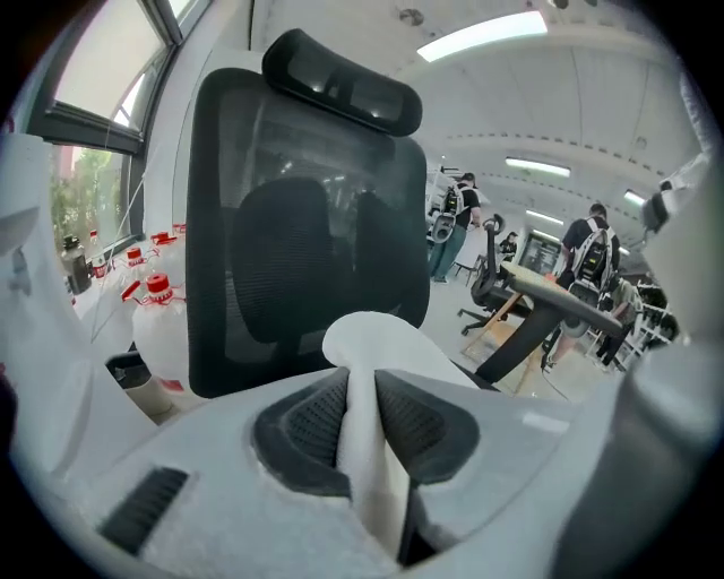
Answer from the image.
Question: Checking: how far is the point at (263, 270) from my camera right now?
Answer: approximately 20.6 centimetres

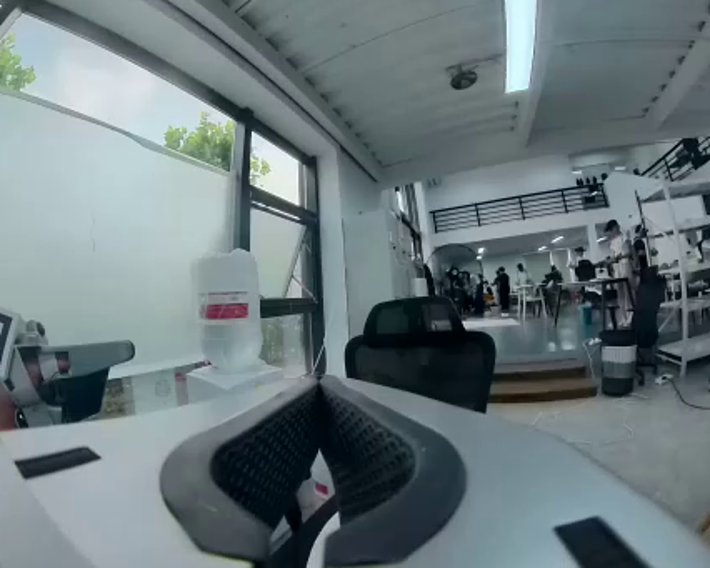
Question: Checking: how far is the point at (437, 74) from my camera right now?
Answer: approximately 166.3 centimetres

